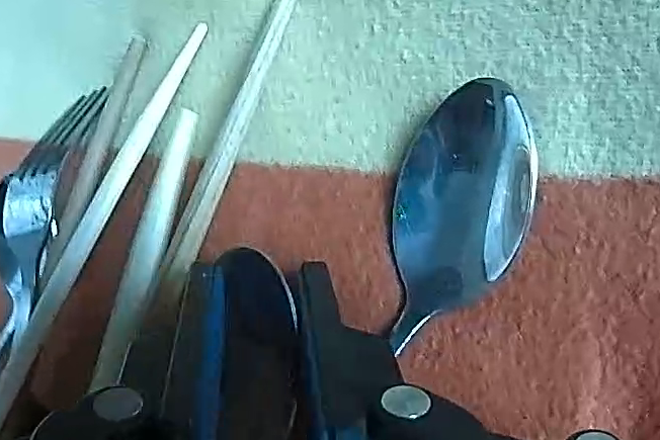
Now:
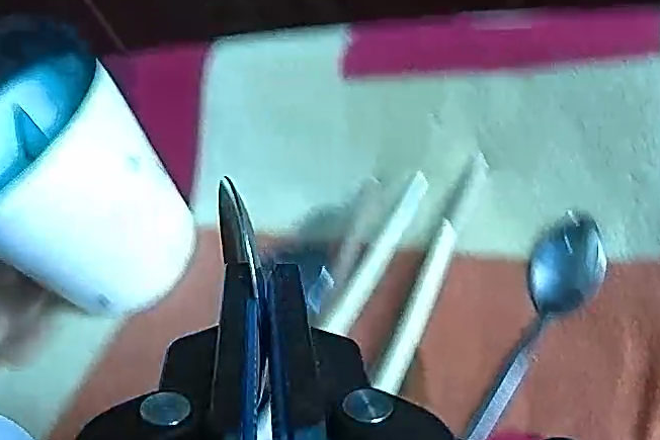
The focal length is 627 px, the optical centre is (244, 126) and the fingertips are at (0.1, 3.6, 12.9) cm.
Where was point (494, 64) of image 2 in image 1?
out of view
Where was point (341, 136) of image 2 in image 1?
out of view
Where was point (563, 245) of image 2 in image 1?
[458, 146]
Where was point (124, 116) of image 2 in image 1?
out of view
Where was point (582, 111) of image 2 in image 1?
out of view
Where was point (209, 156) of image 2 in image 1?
out of view
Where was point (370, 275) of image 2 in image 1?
[109, 200]
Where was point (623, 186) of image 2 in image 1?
[576, 7]
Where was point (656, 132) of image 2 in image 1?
out of view
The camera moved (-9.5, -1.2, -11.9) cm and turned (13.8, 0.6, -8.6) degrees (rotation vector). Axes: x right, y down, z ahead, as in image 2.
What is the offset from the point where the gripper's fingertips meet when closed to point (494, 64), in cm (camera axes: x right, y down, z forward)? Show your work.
Match in image 1: out of view, so can't triangulate
Depth: about 26.8 cm
Right of the camera: about 11.3 cm
Down from the camera: about -2.8 cm
From the fingertips = (right, down, depth) - fingertips = (11.3, -2.8, 26.8) - (0.1, 3.6, 12.9) = (11.2, -6.4, 13.9) cm
Between the fingers? no
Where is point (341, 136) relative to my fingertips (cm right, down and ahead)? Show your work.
Match in image 1: out of view, so can't triangulate
Depth: about 31.7 cm
Right of the camera = (x - centre x) * depth / focal length = (341 - 244) * 31.7 / 627 = 4.9 cm
Down from the camera = (y - centre y) * depth / focal length = (136 - 126) * 31.7 / 627 = 0.5 cm
From the fingertips = (right, down, depth) - fingertips = (4.9, 0.5, 31.7) - (0.1, 3.6, 12.9) = (4.8, -3.1, 18.8) cm
Between the fingers? no
